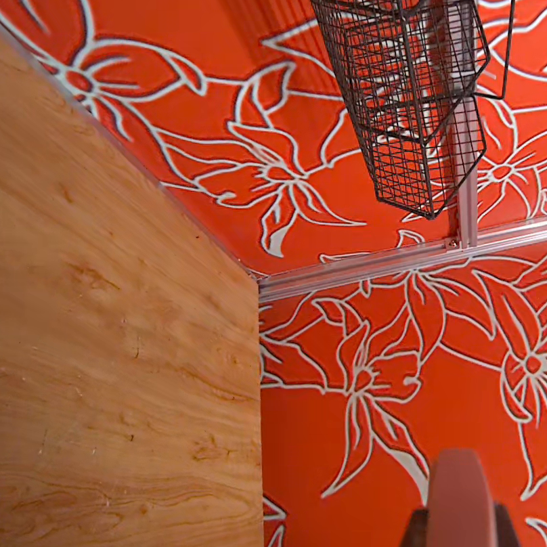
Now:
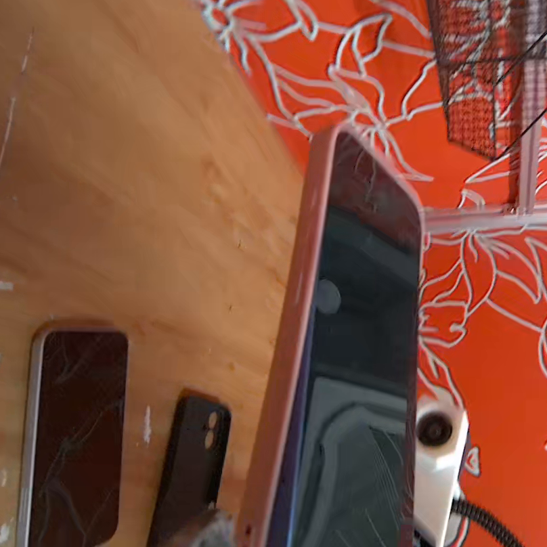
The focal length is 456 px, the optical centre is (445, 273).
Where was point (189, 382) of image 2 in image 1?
out of view
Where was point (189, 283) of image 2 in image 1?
[69, 431]
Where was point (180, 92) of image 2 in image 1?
[28, 189]
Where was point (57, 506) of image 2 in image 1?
out of view
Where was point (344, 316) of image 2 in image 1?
moved
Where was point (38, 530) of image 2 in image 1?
out of view
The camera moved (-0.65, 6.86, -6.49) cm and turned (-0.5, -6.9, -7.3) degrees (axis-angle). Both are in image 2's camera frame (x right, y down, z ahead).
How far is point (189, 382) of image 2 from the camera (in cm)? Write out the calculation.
In image 1: out of view, so can't triangulate
Estimated depth ≈ 45.2 cm
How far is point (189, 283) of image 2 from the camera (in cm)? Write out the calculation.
In image 1: (69, 431)
Lens distortion: small, but non-square pixels can throw off triangulation
Estimated depth ≈ 46.3 cm
